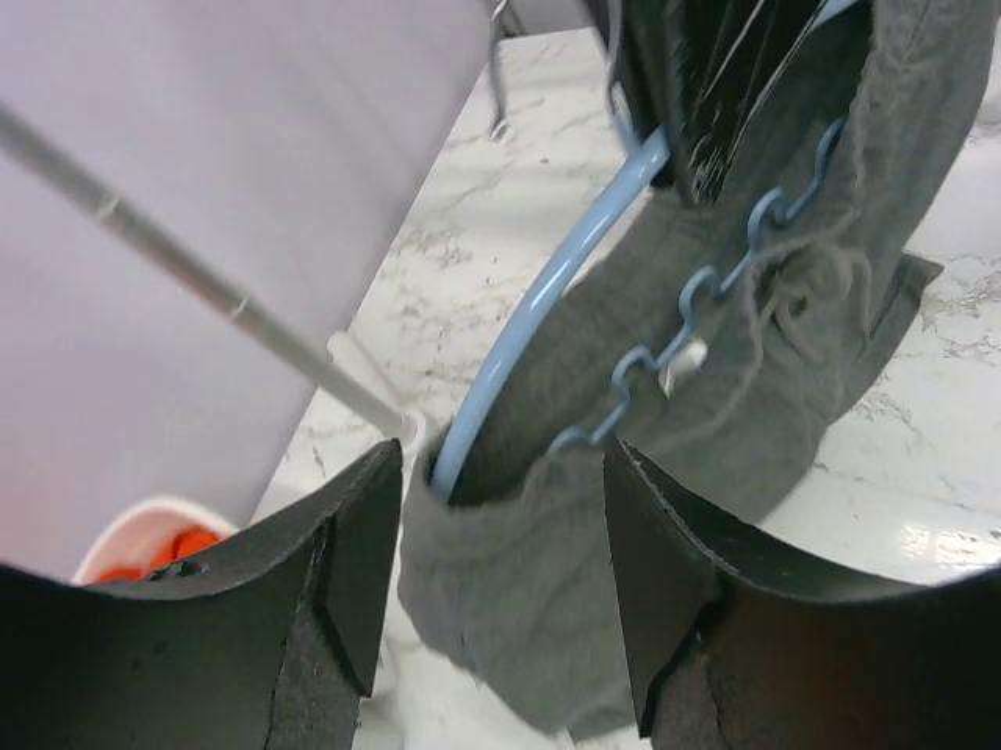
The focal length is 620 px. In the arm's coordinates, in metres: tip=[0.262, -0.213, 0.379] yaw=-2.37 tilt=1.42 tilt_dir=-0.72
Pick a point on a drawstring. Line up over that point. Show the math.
Drawstring: at (821, 272)
Where the gripper would land: (746, 632)
Offset right in the image ≈ 0.090 m
Offset up in the image ≈ 0.112 m
Image right, in the arm's axes = (cos(yaw), sin(yaw)) = (cos(-2.37), sin(-2.37)) = (-0.717, -0.697)
Image up, in the arm's axes = (-sin(yaw), cos(yaw)) = (0.697, -0.717)
Move = offset right × image right + offset up × image up = 0.090 × (-0.717, -0.697) + 0.112 × (0.697, -0.717) = (0.014, -0.143) m
New position = tip + move = (0.262, -0.213) + (0.014, -0.143) = (0.276, -0.356) m
Distance to move = √(0.014² + (-0.143)²) = 0.144 m
Lined up already (within 0.02 m)? 0.144 ≥ 0.02, so no
